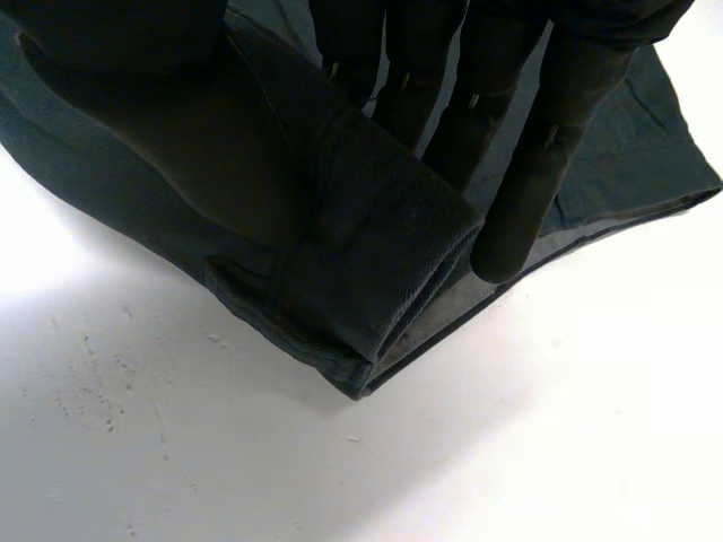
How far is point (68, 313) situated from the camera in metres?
0.172

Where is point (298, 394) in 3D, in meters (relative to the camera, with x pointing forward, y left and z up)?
(0.184, 0.024, -0.053)

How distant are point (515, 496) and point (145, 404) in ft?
0.530

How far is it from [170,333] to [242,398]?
0.128 feet

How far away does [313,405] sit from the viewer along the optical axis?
18.4cm

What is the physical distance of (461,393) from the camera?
0.667 feet

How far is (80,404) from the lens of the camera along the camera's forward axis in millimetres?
165

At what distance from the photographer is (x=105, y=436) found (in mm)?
164

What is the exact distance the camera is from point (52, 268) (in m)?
0.175

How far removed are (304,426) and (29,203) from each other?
143 millimetres

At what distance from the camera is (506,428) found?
20.4cm

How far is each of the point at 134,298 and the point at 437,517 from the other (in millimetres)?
154

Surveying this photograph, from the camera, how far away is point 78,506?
0.157m

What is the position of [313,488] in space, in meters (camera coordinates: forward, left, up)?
(0.175, 0.017, -0.088)

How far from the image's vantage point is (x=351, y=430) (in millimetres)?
185

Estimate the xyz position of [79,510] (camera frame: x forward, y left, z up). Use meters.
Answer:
(0.156, 0.099, -0.087)

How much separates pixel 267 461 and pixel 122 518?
0.053 m

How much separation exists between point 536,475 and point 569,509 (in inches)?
0.86
